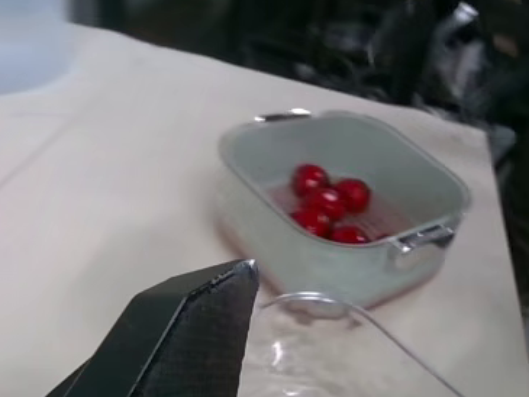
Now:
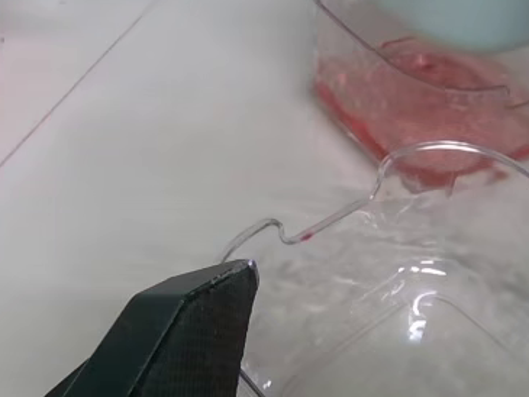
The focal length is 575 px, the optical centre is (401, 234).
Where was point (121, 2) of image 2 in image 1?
[41, 121]
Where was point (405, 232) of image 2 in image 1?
[281, 362]
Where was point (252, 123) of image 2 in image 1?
[153, 250]
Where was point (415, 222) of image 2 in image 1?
[292, 353]
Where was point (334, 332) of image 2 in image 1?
out of view
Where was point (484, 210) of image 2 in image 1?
[357, 342]
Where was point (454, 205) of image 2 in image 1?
[330, 336]
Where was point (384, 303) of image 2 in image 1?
out of view
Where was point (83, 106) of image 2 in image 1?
out of view
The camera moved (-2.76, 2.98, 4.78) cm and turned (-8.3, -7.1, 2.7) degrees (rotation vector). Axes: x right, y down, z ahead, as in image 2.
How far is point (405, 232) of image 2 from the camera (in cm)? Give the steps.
Match in image 1: (281, 362)
Lens distortion: small
With the camera's turn undone = (281, 362) rotated by (8.3, 7.1, -2.7) degrees = (360, 279)
Shift in y = 279 − 232 = 47 px
Pixels from centre = 279 − 234 = 45 px
Depth = (focal length × move down − pixels from centre × move ahead) / shift = (575 × 2.98 − 45 × 4.78) / 47 = (1713.5 − 215.1) / 47 = 1498.4 / 47 = 31.9 cm
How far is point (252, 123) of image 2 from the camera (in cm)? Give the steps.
Match in image 1: (153, 250)
Lens distortion: small
With the camera's turn undone = (153, 250) rotated by (8.3, 7.1, -2.7) degrees = (232, 177)
Shift in y = 177 − 123 = 54 px
Pixels from centre = 177 − 234 = -57 px
Depth = (focal length × move down − pixels from centre × move ahead) / shift = (575 × 2.98 − (-57) × 4.78) / 54 = (1713.5 − (-272.46)) / 54 = 1985.96 / 54 = 36.8 cm
